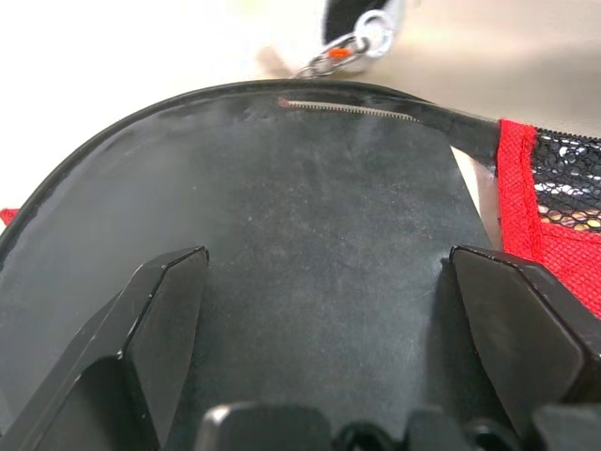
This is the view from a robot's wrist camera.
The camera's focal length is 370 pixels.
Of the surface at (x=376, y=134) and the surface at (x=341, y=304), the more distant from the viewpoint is the surface at (x=376, y=134).
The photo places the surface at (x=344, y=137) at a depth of 136 millimetres.
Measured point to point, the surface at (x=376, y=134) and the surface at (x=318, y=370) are 86 millimetres apart.
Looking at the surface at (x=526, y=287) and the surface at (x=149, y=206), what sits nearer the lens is the surface at (x=526, y=287).
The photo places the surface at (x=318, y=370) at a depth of 90 millimetres.
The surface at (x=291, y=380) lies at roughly 89 millimetres from the camera.
